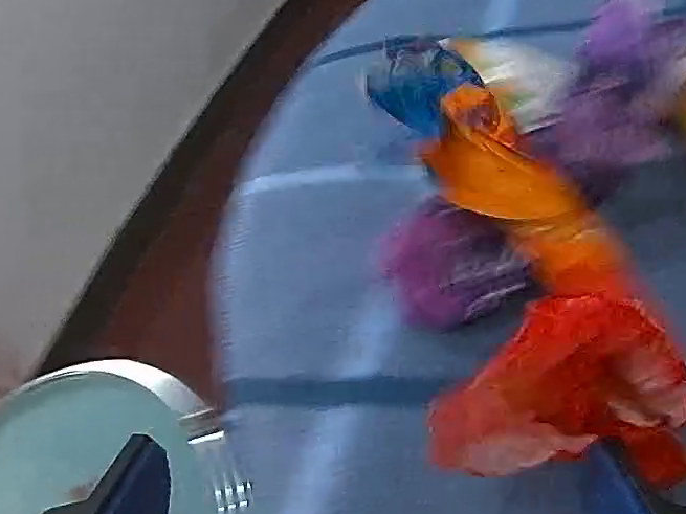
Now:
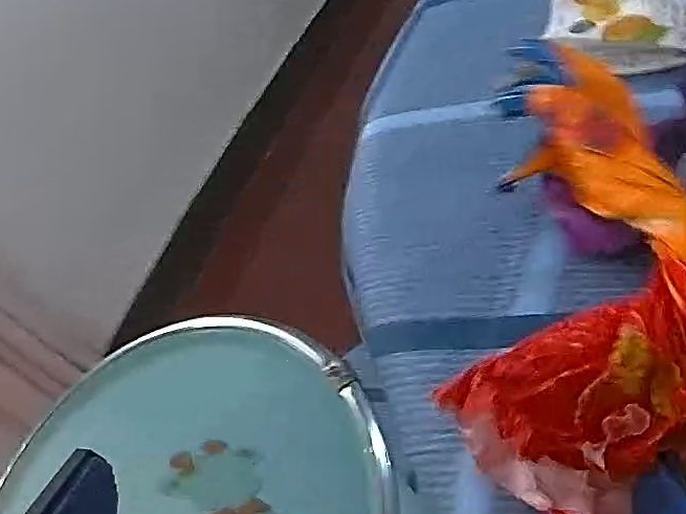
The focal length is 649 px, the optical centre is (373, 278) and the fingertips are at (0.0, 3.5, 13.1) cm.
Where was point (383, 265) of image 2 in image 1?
[241, 324]
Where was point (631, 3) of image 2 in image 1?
[502, 67]
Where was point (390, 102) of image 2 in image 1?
[267, 162]
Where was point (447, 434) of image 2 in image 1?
[284, 482]
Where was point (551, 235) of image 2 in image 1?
[395, 301]
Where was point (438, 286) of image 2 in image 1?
[288, 346]
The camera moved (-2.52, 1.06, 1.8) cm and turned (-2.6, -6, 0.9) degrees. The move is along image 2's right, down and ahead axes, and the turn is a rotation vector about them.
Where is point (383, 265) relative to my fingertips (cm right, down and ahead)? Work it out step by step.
Match in image 1: (241, 324)
Lens distortion: small
Corrected for the turn = (241, 324) rotated by (2.6, 6, -0.9) degrees = (311, 295)
Disparity in x = 311 − 383 = -72 px
Pixels from centre = 311 − 373 = -62 px
Depth = (focal length × move right − pixels from centre × move ahead) / disparity = (649 × (-2.52) − (-62) × 1.8) / (-72) = (-1635.48 − (-111.6)) / (-72) = -1523.88 / (-72) = 21.2 cm
Right of the camera = (x − centre x) × depth / focal length = (383 − 373) × 21.2 / 649 = 0.3 cm
Down from the camera = (y − centre y) × depth / focal length = (265 − 278) × 21.2 / 649 = -0.4 cm
From the fingertips = (right, down, depth) − fingertips = (0.3, -0.4, 21.2) − (0.0, 3.5, 13.1) = (0.3, -3.9, 8.1) cm
Is that point where the fingertips would close? no
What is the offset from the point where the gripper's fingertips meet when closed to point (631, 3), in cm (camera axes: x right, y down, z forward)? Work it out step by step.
Match in image 1: (502, 67)
Lens distortion: too large to triangulate
Depth by eye ≈ 23.0 cm
Right of the camera ≈ 10.4 cm
Down from the camera ≈ -11.1 cm
From the fingertips = (right, down, depth) − fingertips = (10.4, -11.1, 23.0) − (0.0, 3.5, 13.1) = (10.4, -14.6, 9.9) cm
Is that point where the fingertips would close? no
